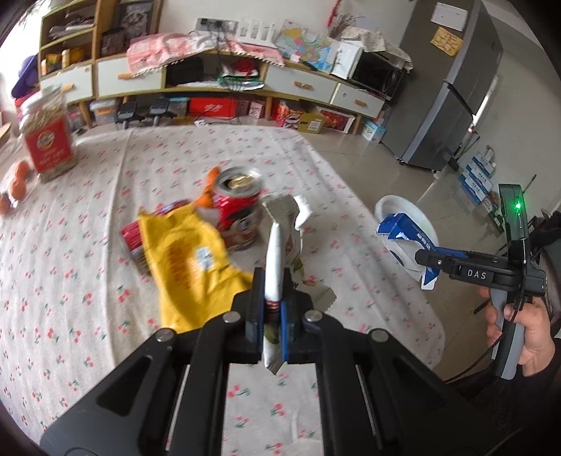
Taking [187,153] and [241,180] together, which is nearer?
[241,180]

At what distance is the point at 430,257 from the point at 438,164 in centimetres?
210.8

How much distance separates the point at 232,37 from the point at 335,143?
35.95 inches

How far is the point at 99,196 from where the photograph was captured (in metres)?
0.227

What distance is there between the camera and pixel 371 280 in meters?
0.261

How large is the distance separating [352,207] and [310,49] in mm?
1289

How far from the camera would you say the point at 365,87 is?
1166 mm

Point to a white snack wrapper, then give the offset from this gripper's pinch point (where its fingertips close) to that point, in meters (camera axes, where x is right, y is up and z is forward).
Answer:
(274, 260), offset (0.002, 0.018, -0.039)

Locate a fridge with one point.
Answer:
(452, 88)

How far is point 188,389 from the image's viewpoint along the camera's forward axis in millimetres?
38

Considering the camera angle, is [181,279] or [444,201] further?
[444,201]

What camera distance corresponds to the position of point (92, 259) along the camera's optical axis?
176mm

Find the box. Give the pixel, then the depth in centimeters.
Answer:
[407, 242], 21.8 centimeters

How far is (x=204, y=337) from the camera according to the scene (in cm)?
6.1

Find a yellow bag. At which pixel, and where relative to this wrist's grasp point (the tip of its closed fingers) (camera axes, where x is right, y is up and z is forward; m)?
(189, 260), offset (-0.067, 0.002, 0.037)

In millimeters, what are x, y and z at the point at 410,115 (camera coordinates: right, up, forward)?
(1068, 813, 1262)

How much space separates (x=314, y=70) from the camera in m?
1.050

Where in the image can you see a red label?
(47,140)

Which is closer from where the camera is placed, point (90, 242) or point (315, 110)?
point (90, 242)

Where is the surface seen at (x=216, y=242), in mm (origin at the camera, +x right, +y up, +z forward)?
(-48, -18, 181)

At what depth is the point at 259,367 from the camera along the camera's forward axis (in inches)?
6.51

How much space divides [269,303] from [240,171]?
156 millimetres

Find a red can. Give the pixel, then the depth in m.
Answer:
(238,200), 0.191 m
